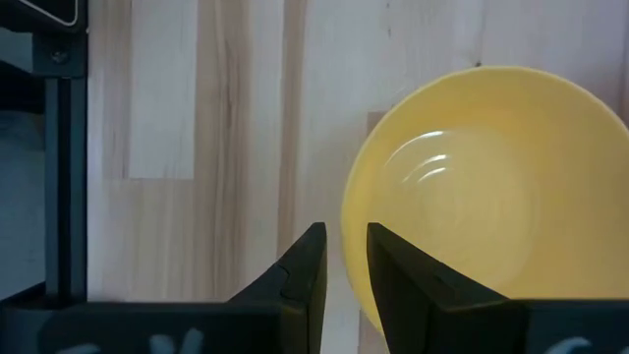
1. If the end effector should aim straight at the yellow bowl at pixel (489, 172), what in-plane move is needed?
Right by 3.1 inches, up by 0.1 inches
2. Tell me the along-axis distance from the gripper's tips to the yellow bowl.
2.2 inches
